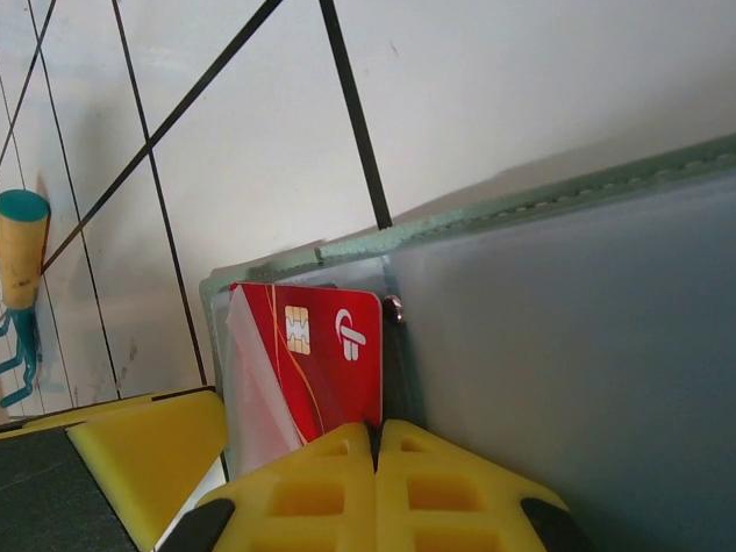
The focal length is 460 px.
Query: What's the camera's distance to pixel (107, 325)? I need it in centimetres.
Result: ~22.8 centimetres
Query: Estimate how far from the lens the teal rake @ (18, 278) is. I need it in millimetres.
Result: ~296 millimetres
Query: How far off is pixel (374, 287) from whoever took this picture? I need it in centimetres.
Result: ~9.7 centimetres
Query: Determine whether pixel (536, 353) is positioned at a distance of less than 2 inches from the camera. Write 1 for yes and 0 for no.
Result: 0
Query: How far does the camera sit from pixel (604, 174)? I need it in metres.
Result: ~0.066 metres
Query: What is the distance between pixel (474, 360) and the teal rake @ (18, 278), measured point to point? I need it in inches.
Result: ~12.9 inches
